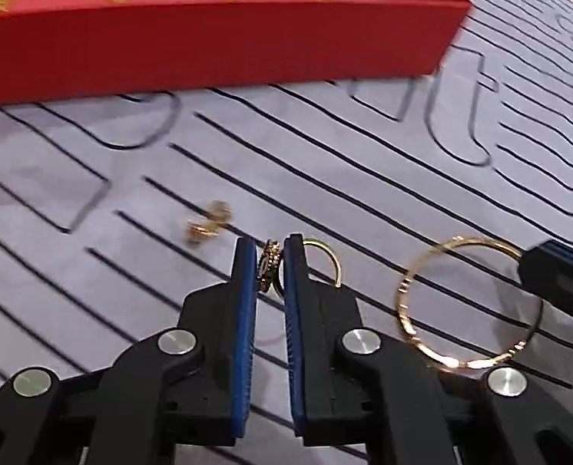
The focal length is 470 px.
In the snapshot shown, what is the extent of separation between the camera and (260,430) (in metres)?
0.146

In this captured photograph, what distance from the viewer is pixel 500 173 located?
0.222 m

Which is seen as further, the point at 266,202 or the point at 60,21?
the point at 266,202

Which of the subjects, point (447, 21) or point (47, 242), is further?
point (447, 21)

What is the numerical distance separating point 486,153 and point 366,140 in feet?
0.224

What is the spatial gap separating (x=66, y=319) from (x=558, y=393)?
7.70 inches

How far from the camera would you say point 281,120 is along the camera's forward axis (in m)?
0.203

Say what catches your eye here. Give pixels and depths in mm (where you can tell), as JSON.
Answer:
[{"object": "gold bangle", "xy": [401, 305]}, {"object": "red tray", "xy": [192, 60], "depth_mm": 178}, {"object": "small gold hoop earring", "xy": [269, 271]}]

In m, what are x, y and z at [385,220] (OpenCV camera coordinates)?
(0.041, -0.004, 0.194)

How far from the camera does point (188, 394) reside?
0.248 ft

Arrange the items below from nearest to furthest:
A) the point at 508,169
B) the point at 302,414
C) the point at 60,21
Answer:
the point at 302,414 → the point at 60,21 → the point at 508,169

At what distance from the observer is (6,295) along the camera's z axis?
0.466ft

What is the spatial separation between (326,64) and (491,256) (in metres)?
0.115

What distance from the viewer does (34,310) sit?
0.470 feet

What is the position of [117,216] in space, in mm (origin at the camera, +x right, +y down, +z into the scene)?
(-62, -4, 166)

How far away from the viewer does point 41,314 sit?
0.143m

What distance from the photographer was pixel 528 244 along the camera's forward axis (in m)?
0.206

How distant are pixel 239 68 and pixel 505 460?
0.176 metres
